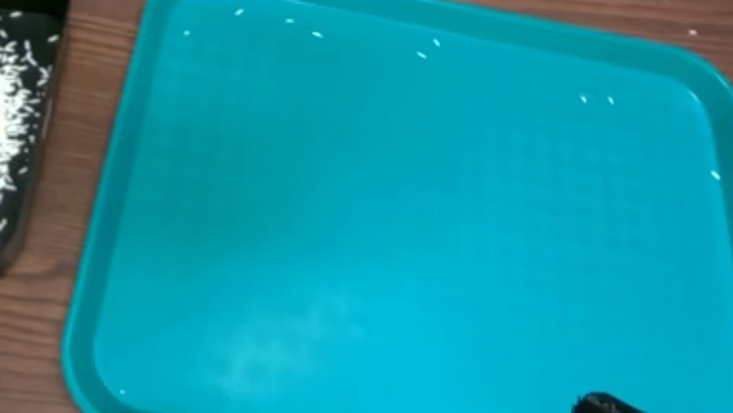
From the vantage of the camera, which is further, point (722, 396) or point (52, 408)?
point (722, 396)

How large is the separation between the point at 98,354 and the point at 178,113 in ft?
0.481

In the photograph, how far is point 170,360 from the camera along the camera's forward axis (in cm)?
31.2

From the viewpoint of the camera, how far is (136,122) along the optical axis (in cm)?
34.4

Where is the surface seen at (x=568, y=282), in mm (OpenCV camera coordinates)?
(119, 46, 394)

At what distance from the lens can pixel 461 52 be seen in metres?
0.434

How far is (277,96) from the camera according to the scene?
38.3cm

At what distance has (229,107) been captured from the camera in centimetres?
37.0

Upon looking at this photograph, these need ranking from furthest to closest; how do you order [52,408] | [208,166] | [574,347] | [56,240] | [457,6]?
[457,6] > [574,347] > [208,166] > [56,240] > [52,408]

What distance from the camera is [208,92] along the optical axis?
370mm

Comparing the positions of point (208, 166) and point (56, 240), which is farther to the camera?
point (208, 166)

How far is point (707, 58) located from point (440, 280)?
0.291m

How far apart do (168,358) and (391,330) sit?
123 mm

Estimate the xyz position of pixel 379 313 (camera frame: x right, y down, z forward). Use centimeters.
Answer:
(0.6, 6.0, 35.3)

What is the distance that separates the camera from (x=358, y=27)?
0.418 metres

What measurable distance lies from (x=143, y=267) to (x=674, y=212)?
1.113 feet

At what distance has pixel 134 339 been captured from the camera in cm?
30.9

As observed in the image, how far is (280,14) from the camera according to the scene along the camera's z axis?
40.4 centimetres

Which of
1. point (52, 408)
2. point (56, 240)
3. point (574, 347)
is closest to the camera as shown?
point (52, 408)

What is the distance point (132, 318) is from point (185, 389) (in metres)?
0.046

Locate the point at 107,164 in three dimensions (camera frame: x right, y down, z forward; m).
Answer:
(-0.141, -0.023, 0.321)

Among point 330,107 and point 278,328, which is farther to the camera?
point 330,107

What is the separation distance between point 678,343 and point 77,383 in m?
0.345
